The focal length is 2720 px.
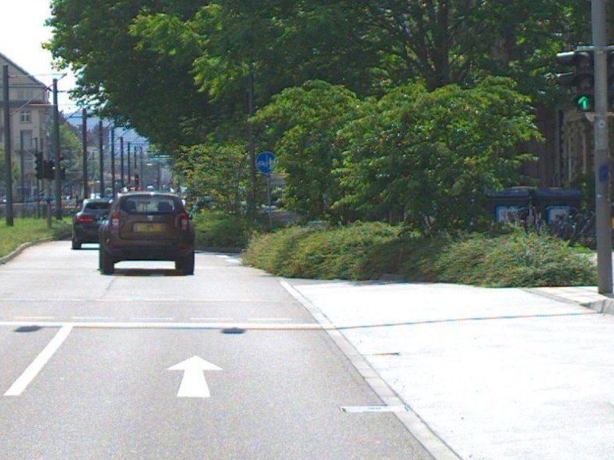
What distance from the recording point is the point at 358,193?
52846mm

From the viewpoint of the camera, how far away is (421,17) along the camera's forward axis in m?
77.6

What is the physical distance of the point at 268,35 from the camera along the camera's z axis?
74.0 metres

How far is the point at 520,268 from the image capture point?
132 ft

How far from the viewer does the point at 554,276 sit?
3903cm

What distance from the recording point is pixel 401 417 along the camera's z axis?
62.8 feet

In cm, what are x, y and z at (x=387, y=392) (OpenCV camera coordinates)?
(64, 128, 2169)

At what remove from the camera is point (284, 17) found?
74.2 metres

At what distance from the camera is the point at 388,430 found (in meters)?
18.2

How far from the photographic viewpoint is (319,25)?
243ft
